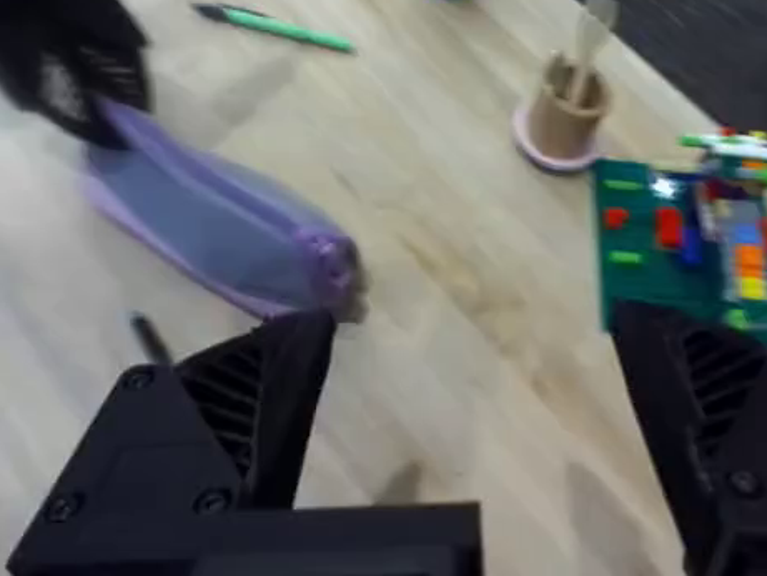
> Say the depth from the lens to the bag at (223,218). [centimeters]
I'd estimate 38.2 cm.
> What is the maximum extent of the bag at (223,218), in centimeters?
It measures roughly 22.2 cm.
